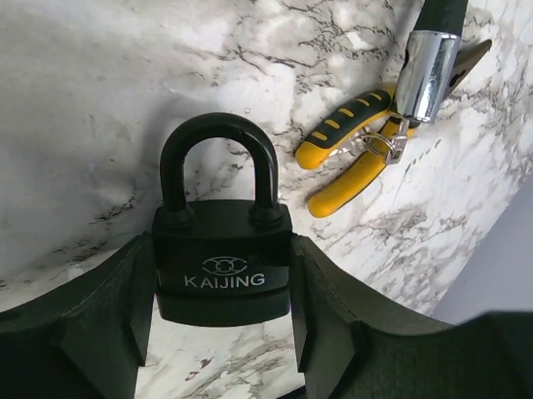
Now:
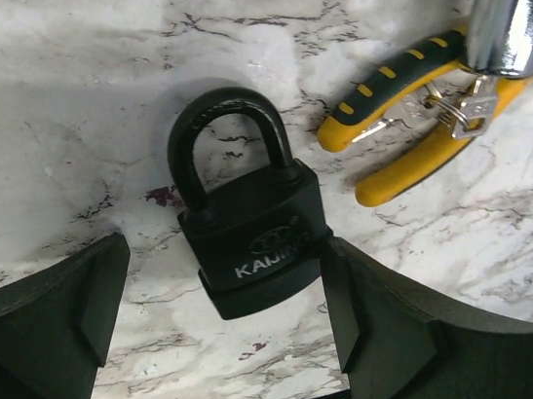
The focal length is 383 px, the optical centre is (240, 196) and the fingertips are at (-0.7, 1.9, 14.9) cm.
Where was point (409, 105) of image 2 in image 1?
[355, 139]
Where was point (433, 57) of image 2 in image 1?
[374, 106]
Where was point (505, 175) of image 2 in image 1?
[385, 201]
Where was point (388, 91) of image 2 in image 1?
[348, 126]
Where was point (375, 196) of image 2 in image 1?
[324, 208]
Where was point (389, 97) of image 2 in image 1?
[349, 130]
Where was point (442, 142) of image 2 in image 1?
[367, 169]
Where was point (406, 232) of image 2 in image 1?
[326, 245]
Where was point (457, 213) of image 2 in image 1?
[356, 230]
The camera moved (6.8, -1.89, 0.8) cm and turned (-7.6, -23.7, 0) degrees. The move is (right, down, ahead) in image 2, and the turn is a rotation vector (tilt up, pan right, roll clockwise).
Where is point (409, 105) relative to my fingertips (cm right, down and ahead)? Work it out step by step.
In image 1: (355, 139)
Lens distortion: small
With the camera's turn undone = (355, 139) rotated by (7.6, 23.7, 0) degrees = (575, 62)
Parallax in x = 575 - 409 = 166 px
Pixels from centre = 575 - 240 = 335 px
Depth = (focal length × move right - pixels from centre × move ahead) / parallax = (383 × 6.8 - 335 × 0.8) / 166 = (2604.4 - 268) / 166 = 2336.4 / 166 = 14.1 cm
Right of the camera = (x - centre x) × depth / focal length = (409 - 240) × 14.1 / 383 = 6.2 cm
Down from the camera = (y - centre y) × depth / focal length = (105 - 196) × 14.1 / 383 = -3.4 cm
Offset = (right, down, depth) - fingertips = (6.2, -3.4, 14.1) - (-0.7, 1.9, 14.9) = (6.9, -5.3, -0.8) cm
Is that point where the fingertips would close? no
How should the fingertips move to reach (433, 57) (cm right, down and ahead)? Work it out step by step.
In image 1: (374, 106)
Lens distortion: small
With the camera's turn undone = (374, 106) rotated by (7.6, 23.7, 0) degrees = (612, 13)
Parallax in x = 612 - 433 = 179 px
Pixels from centre = 612 - 240 = 372 px
Depth = (focal length × move right - pixels from centre × move ahead) / parallax = (383 × 6.8 - 372 × 0.8) / 179 = (2604.4 - 297.6) / 179 = 2306.8 / 179 = 12.9 cm
Right of the camera = (x - centre x) × depth / focal length = (433 - 240) × 12.9 / 383 = 6.5 cm
Down from the camera = (y - centre y) × depth / focal length = (57 - 196) × 12.9 / 383 = -4.7 cm
Offset = (right, down, depth) - fingertips = (6.5, -4.7, 12.9) - (-0.7, 1.9, 14.9) = (7.2, -6.6, -2.0) cm
Is that point where the fingertips would close? no
